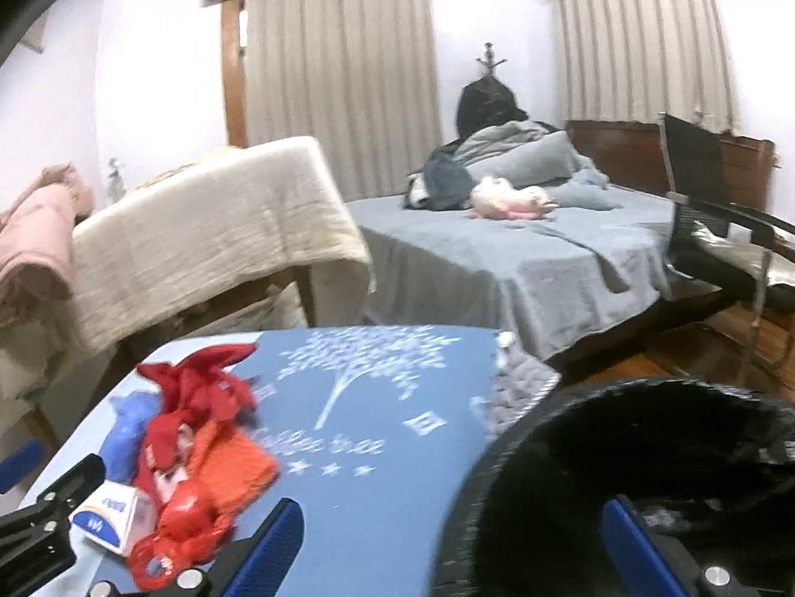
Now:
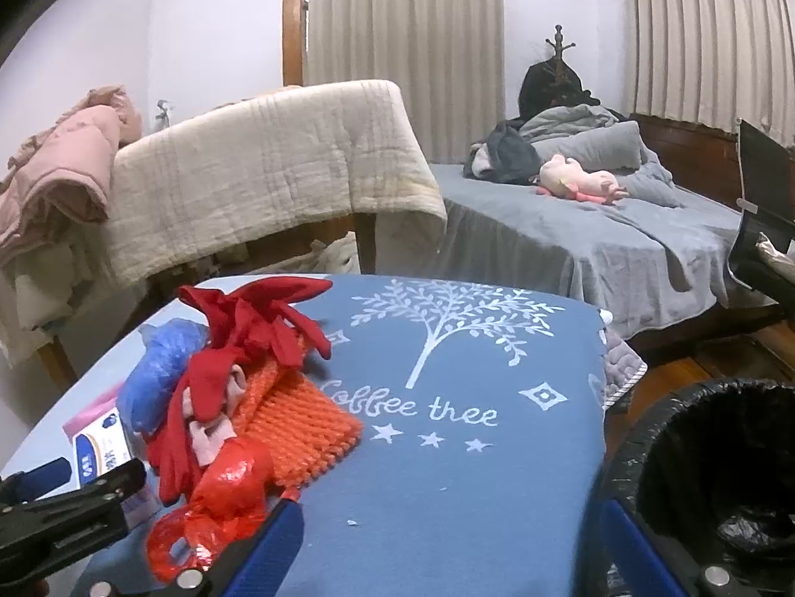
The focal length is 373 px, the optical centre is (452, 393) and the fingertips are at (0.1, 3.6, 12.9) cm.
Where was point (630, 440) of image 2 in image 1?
[489, 455]
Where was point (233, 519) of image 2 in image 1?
[188, 539]
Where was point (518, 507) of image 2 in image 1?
[392, 518]
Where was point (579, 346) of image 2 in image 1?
[468, 372]
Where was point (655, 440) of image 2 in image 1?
[513, 452]
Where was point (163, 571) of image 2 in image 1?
[143, 582]
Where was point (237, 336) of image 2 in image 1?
[184, 401]
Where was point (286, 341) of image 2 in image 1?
[219, 402]
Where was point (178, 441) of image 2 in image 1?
[147, 486]
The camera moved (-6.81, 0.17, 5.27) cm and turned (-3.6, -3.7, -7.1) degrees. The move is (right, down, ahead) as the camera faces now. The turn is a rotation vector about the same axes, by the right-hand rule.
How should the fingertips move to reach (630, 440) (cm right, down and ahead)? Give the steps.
In image 1: (489, 455)
Lens distortion: too large to triangulate
Depth ≈ 20.0 cm
Right of the camera ≈ 10.5 cm
Down from the camera ≈ 2.7 cm
From the fingertips = (right, down, depth) − fingertips = (10.5, 2.7, 20.0) − (0.1, 3.6, 12.9) = (10.4, -0.9, 7.1) cm
Is that point where the fingertips would close? no
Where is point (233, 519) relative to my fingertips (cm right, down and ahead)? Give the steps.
In image 1: (188, 539)
Lens distortion: too large to triangulate
Depth ≈ 15.8 cm
Right of the camera ≈ -11.2 cm
Down from the camera ≈ 6.4 cm
From the fingertips = (right, down, depth) − fingertips = (-11.2, 6.4, 15.8) − (0.1, 3.6, 12.9) = (-11.3, 2.8, 2.9) cm
Is that point where the fingertips would close? no
